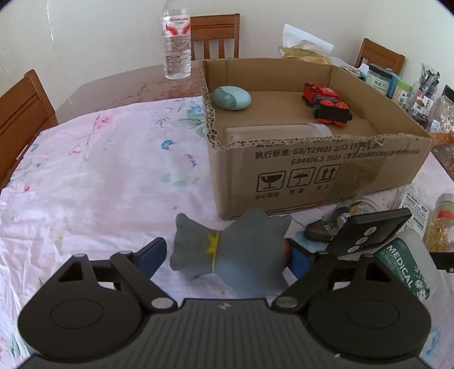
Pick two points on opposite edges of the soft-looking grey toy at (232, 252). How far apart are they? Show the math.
Actual span ≈ 6.9 cm
Edges: (174, 249), (288, 255)
Apparent span = √((288 - 174)² + (255 - 249)²) = 114 px
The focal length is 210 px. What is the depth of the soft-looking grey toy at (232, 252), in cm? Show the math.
Distance = focal length × actual span / apparent span = 210 × 6.9 / 114 = 12.7 cm
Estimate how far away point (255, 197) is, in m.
0.16
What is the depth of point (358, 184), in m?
0.17
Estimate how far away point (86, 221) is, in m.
0.17
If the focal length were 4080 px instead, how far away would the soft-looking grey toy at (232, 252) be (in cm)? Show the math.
Distance = focal length × actual span / apparent span = 4080 × 6.9 / 114 = 246.9 cm
